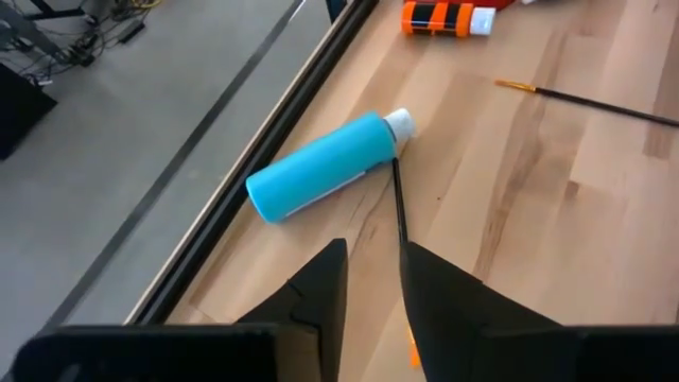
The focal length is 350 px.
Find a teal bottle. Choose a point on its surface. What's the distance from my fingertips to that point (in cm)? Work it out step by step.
Where the fingertips would meet: at (374, 254), depth: about 11.0 cm
Teal bottle: at (323, 168), depth: about 30.3 cm
Ahead = object depth - fingertip depth = 30.3 - 11.0 = 19.3 cm
Right of the fingertips: about -2.7 cm
Down from the fingertips: about -4.2 cm
Straight-line distance = sqrt(ahead^2 + right^2 + down^2) = sqrt(19.3^2 + (-2.7)^2 + (-4.2)^2) = 19.9 cm
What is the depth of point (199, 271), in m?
0.332
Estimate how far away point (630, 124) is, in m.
0.297
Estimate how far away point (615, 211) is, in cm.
26.8
